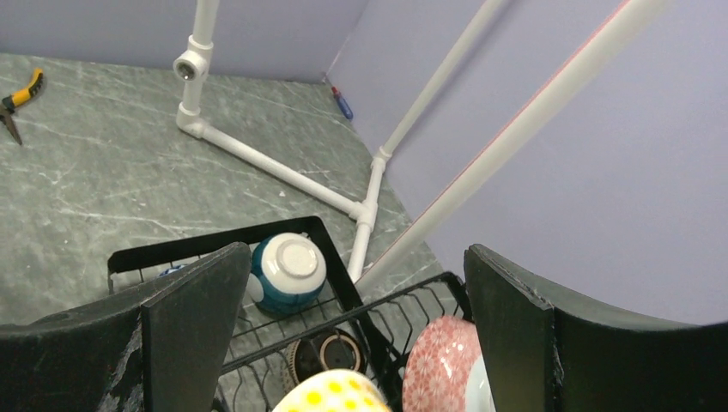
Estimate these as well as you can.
depth of the black dish rack at (244, 390)
(in centimeters)
Answer:
~45.7 centimetres
Lateral offset, tool tip to the black dish rack at (244, 390) (centimeters)?
Answer:
Left: 15.1 centimetres
With 30 centimetres more along my pointing direction, would I still be short of the bowl at (287, 281)?
Answer:
No
Compared with the jaws, is the bowl at (287, 281) on the left or the right?
Answer:
Left
